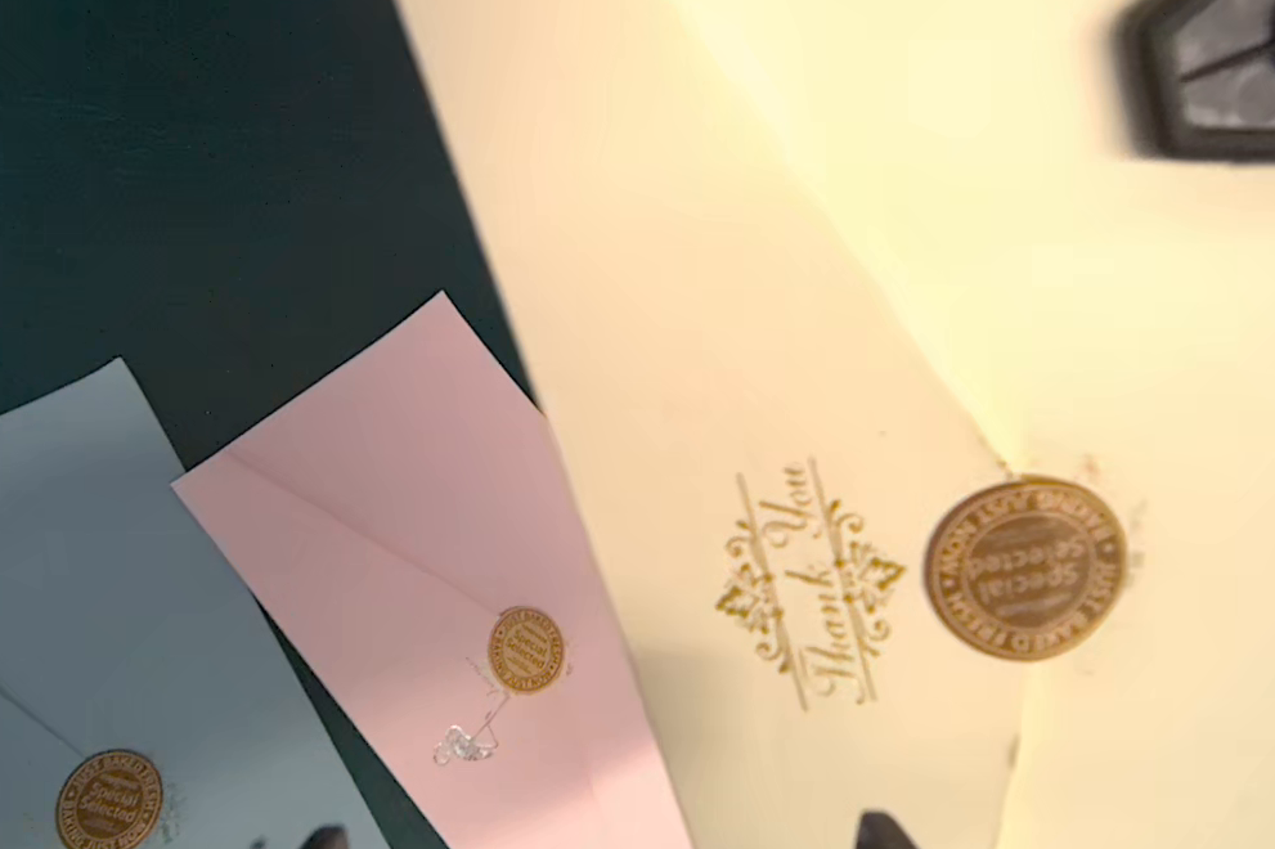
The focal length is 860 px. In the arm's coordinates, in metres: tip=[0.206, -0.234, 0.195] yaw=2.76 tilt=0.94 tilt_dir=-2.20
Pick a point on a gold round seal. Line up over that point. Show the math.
Gold round seal: at (1022, 569)
Spot straight below the gripper: (404, 800)
Offset right in the picture: about 0.058 m
Offset up in the picture: about 0.029 m
Picture right, in the arm's axes = (cos(yaw), sin(yaw)) = (cos(2.76), sin(2.76)) = (-0.928, 0.372)
Picture up, in the arm's axes = (-sin(yaw), cos(yaw)) = (-0.372, -0.928)
Move = offset right * picture right + offset up * picture up = 0.058 * (-0.928, 0.372) + 0.029 * (-0.372, -0.928) = (-0.065, -0.005) m
Target = tip + move = (0.206, -0.234) + (-0.065, -0.005) = (0.141, -0.239) m
Length of the move = sqrt((-0.065)^2 + (-0.005)^2) = 0.065 m
Lined up to begin with (within 0.02 m)? 0.065 >= 0.02, so no
